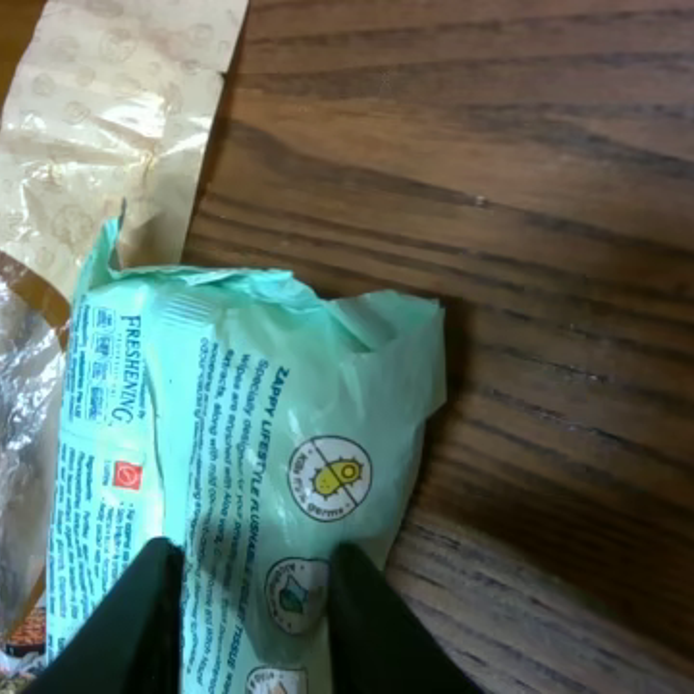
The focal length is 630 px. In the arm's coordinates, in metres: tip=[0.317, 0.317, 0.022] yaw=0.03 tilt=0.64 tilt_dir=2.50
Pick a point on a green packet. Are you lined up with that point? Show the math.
Green packet: at (253, 392)
Where the gripper would land if it went straight down: (272, 572)
Error right in the picture ≈ -0.003 m
Error up in the picture ≈ 0.027 m
Picture right, in the arm's axes = (cos(yaw), sin(yaw)) = (cos(0.03), sin(0.03)) = (1.000, 0.030)
Picture up, in the arm's axes = (-sin(yaw), cos(yaw)) = (-0.030, 1.000)
Move = error right · picture right + error up · picture up = -0.003 · (1.000, 0.030) + 0.027 · (-0.030, 1.000) = (-0.004, 0.027) m
New position = tip + move = (0.317, 0.317) + (-0.004, 0.027) = (0.313, 0.344) m
Length of the move = √((-0.004)² + 0.027²) = 0.027 m
Lined up (within 0.02 m)? 0.027 ≥ 0.02, so no
